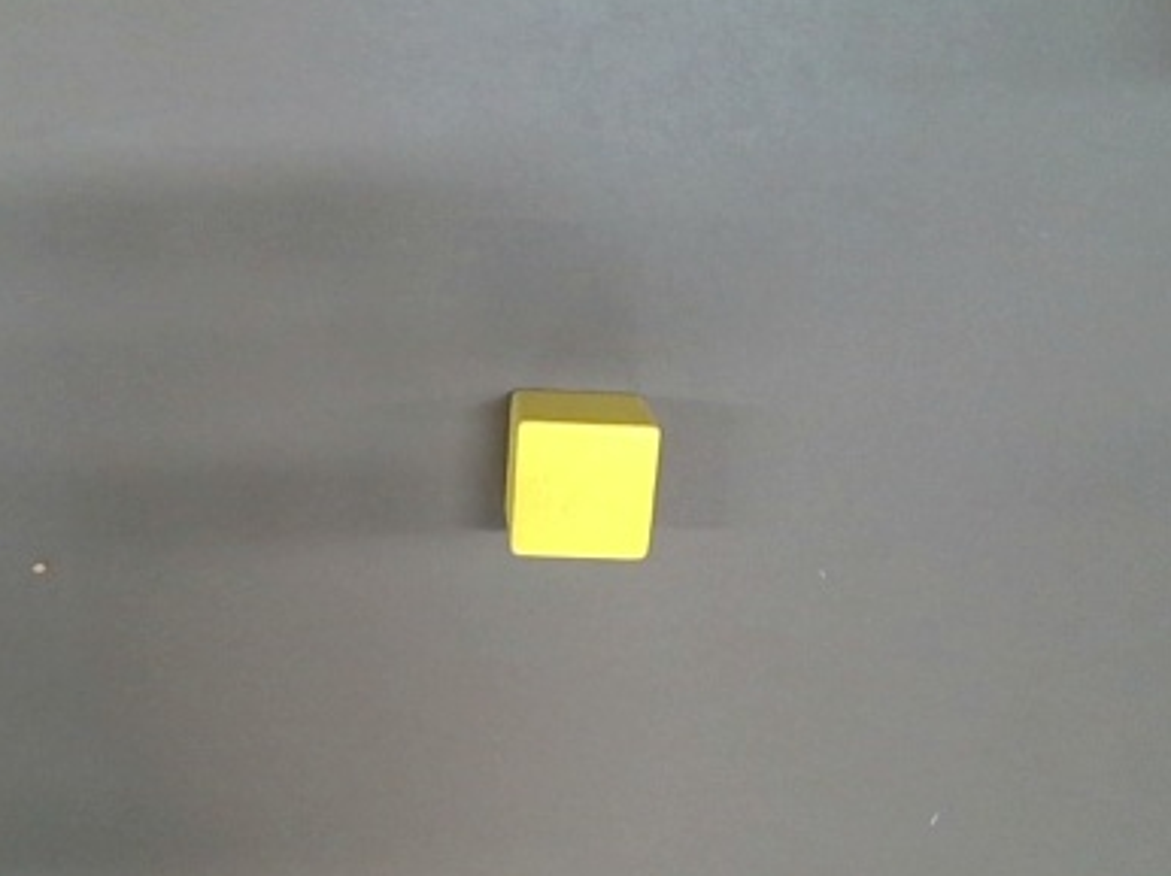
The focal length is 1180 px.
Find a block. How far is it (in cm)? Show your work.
Position in the image: (583, 474)
Edge pixels: (582, 392), (582, 559)
Size in pixels = 559 − 392 = 167 px
Physical size ≈ 6.2 cm
Depth = focal length × physical size ÷ size in pixels = 1180 × 6.2 ÷ 167 = 43.8 cm
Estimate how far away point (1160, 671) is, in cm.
48.7
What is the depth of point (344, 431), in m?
0.456
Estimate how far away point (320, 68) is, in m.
0.412
